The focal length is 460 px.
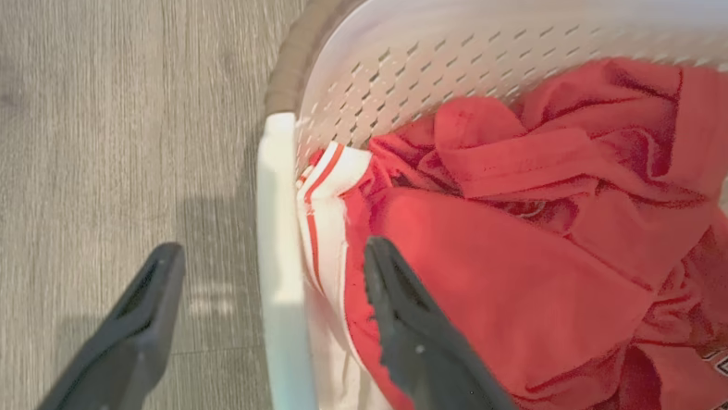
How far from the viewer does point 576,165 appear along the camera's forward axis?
0.239 metres

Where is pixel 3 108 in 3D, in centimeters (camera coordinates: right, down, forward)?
(-22.0, -5.9, 24.3)

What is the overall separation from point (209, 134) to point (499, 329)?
0.195 meters

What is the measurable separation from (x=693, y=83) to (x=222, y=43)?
260mm

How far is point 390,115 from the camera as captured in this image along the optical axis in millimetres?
232

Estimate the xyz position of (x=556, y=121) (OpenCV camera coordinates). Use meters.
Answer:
(0.097, -0.043, 0.248)

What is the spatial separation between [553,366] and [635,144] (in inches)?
4.65

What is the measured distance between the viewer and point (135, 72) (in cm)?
26.6

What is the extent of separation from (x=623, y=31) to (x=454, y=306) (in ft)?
0.484

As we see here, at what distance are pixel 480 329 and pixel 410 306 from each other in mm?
162

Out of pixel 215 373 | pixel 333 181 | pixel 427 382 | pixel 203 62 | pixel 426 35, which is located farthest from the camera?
pixel 203 62

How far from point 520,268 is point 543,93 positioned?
0.092 m

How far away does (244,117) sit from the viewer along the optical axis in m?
0.279

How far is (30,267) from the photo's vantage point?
0.765ft

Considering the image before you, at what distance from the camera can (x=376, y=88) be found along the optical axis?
7.98 inches

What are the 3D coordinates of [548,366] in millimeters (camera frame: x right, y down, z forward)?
(87, 78, 236)

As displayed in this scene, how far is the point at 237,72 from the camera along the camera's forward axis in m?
0.283

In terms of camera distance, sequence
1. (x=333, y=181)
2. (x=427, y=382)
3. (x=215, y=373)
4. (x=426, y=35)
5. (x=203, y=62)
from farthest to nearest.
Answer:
1. (x=203, y=62)
2. (x=215, y=373)
3. (x=333, y=181)
4. (x=426, y=35)
5. (x=427, y=382)

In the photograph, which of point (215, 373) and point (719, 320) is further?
point (719, 320)

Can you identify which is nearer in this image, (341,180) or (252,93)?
(341,180)

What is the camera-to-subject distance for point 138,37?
0.270 m

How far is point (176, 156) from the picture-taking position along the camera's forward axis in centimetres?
26.4

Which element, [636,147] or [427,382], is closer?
[427,382]
